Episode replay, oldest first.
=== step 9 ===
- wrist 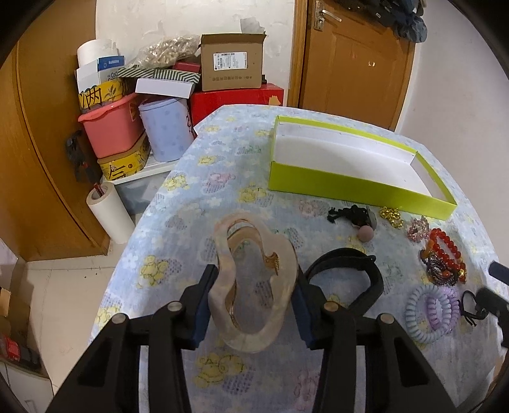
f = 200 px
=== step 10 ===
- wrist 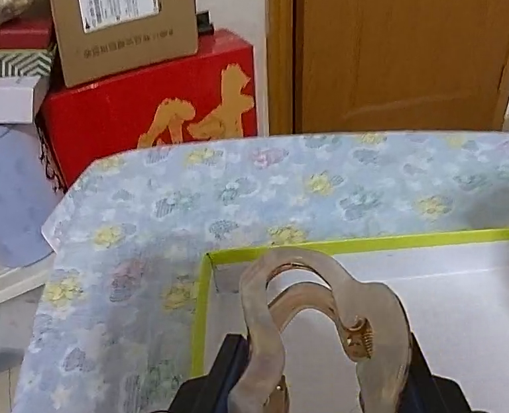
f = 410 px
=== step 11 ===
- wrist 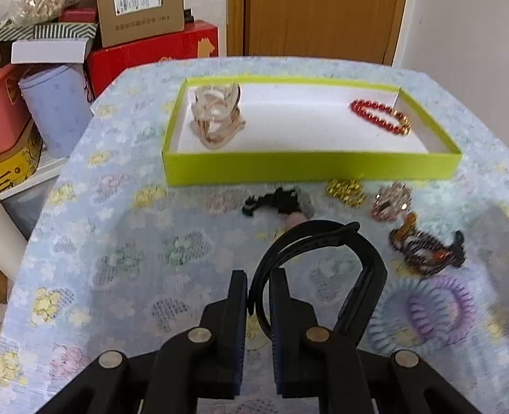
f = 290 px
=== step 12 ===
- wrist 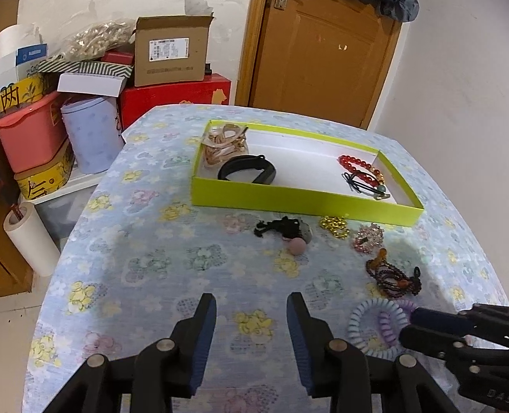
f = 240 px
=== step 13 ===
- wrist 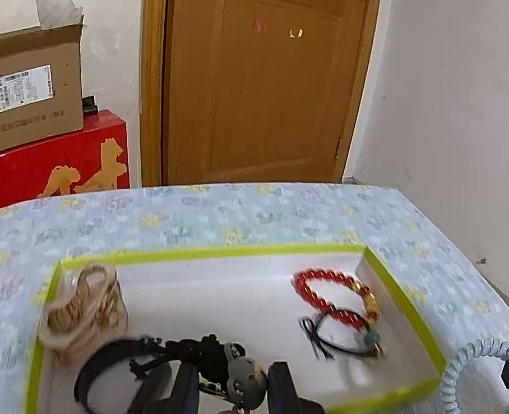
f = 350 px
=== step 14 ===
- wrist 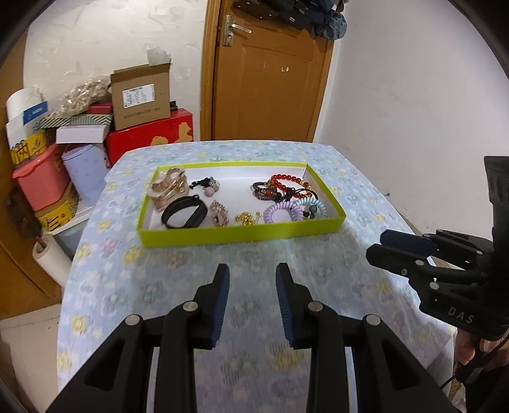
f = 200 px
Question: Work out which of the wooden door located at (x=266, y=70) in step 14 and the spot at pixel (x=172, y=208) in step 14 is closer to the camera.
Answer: spot at pixel (x=172, y=208) in step 14

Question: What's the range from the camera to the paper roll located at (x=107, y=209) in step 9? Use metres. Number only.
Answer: 0.592

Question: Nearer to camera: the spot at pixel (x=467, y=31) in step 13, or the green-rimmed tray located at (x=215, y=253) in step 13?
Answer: green-rimmed tray located at (x=215, y=253) in step 13

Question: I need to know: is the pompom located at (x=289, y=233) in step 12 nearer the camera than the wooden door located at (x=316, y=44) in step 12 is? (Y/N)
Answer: Y

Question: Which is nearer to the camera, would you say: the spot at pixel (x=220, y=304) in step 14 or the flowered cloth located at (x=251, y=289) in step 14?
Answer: spot at pixel (x=220, y=304) in step 14

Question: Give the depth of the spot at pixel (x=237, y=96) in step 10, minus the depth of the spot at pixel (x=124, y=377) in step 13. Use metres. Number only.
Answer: 0.561

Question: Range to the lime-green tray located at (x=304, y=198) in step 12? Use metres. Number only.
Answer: 0.228

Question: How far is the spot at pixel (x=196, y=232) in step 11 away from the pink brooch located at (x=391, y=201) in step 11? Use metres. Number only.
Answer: 0.157

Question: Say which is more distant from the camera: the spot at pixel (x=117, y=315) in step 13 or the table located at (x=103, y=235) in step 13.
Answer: table located at (x=103, y=235) in step 13

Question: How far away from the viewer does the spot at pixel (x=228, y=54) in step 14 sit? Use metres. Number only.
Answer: 0.694

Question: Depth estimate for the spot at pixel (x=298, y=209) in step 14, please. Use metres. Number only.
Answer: 0.275

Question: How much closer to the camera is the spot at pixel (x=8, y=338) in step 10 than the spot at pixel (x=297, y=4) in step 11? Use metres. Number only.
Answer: 0.198

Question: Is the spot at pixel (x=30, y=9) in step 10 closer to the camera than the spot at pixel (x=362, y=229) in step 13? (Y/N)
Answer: N

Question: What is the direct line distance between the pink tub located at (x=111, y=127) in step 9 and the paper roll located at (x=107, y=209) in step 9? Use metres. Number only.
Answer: 0.308

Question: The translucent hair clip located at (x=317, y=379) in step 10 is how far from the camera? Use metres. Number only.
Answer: 0.191

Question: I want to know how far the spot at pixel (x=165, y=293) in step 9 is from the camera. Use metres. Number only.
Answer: 0.123

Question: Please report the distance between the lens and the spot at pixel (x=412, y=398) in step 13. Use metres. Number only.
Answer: 0.201

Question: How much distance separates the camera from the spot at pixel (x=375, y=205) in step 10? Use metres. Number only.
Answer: 0.297

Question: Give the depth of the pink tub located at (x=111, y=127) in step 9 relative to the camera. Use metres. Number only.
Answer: 0.509

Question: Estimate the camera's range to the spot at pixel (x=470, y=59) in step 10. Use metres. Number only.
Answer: 1.050

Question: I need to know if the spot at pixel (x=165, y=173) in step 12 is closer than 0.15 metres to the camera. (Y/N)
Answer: N

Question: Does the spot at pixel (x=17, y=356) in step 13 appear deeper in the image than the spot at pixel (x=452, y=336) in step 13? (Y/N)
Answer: N

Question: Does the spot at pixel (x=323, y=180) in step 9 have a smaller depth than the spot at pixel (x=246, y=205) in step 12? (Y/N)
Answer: Y

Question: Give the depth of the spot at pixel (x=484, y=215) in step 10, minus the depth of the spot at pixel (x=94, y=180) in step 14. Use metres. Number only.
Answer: -0.282

